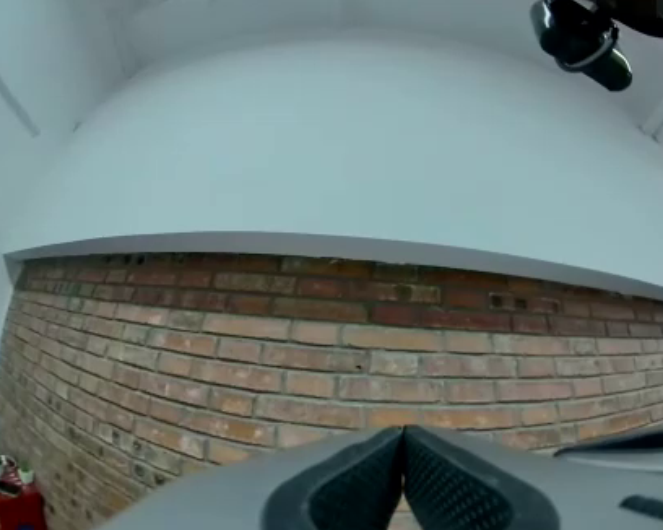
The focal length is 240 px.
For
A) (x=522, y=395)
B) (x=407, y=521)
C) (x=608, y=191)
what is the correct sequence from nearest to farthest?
(x=407, y=521) < (x=522, y=395) < (x=608, y=191)

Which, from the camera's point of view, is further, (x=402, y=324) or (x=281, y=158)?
(x=281, y=158)

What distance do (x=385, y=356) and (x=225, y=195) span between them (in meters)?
0.526

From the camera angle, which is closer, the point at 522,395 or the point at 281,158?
the point at 522,395

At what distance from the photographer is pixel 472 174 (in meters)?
0.531

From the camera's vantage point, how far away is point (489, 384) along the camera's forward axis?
1.380ft

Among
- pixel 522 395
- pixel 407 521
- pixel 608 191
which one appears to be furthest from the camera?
pixel 608 191

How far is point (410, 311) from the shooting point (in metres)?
0.536

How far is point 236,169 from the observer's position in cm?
63.6

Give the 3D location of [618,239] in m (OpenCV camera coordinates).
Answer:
(0.765, -0.116, 0.392)

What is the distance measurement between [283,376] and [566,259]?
0.697 metres

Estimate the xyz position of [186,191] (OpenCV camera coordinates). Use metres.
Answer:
(-0.381, -0.197, 0.632)

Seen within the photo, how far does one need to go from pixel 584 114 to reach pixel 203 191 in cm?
149.4

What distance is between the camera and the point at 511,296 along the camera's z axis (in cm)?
51.2

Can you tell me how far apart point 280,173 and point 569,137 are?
971mm

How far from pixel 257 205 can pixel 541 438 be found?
841 millimetres

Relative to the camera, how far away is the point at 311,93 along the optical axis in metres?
0.799

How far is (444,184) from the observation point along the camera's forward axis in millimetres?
523

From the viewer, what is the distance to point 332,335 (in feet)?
1.757

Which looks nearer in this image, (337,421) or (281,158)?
(337,421)

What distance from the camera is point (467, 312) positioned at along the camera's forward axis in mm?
512

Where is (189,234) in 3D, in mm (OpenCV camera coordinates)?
(-330, -75, 569)

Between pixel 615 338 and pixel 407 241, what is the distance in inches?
28.03
